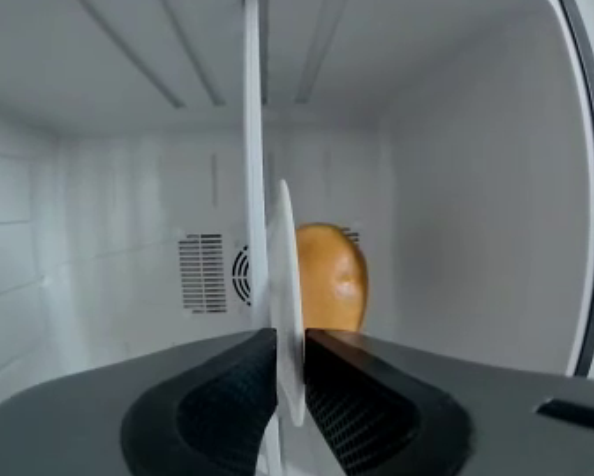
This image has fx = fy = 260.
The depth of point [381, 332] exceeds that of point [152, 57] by 171 mm.
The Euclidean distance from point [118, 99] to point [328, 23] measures 173 mm.
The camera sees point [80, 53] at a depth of 110 mm.
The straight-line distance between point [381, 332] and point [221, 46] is 315 mm.
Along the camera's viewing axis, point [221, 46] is 129 mm out.
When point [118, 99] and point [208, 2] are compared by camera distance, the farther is point [118, 99].
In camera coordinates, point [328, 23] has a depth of 116 mm.
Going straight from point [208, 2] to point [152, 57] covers 61 mm.
